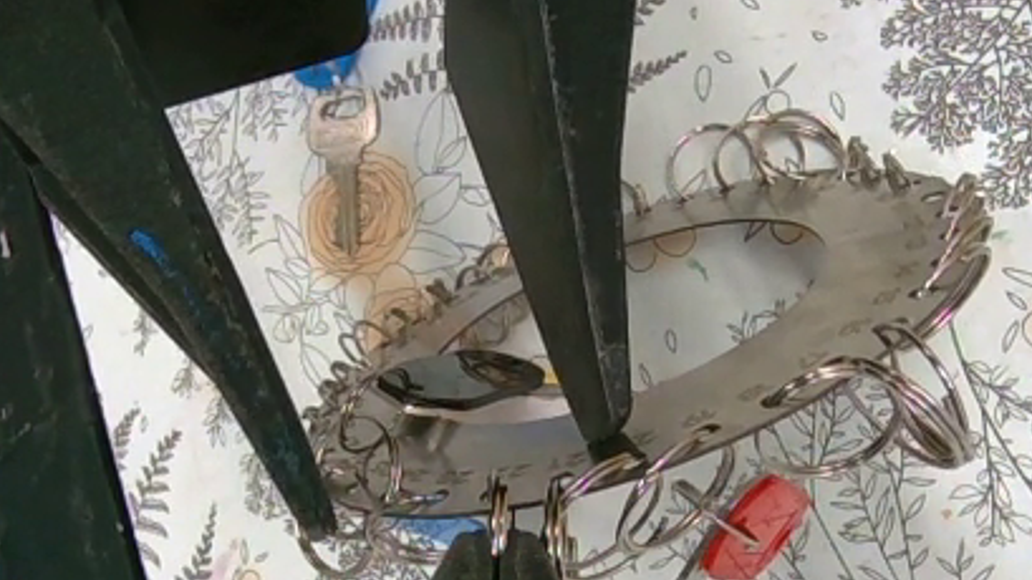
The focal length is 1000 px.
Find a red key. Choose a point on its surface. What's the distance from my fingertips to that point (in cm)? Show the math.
Where the fingertips would meet: at (498, 557), depth ≈ 14.9 cm
Red key: at (773, 505), depth ≈ 22.2 cm
Forward = object depth - fingertip depth = 22.2 - 14.9 = 7.3 cm
Right of the fingertips ≈ 6.1 cm
Down from the fingertips ≈ -0.2 cm
Distance = √(forward² + right² + down²) = √(7.3² + 6.1² + (-0.2)²) = 9.5 cm
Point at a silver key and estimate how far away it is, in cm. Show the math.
Location: (341, 127)
Edges: (341, 89), (341, 250)
Apparent size = 250 - 89 = 161 px
True size ≈ 5.2 cm
Distance from the camera = focal length · true size / apparent size = 1000 · 5.2 / 161 = 32.3 cm
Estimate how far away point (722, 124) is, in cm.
25.7
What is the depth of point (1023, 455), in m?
0.221
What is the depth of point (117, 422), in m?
0.330
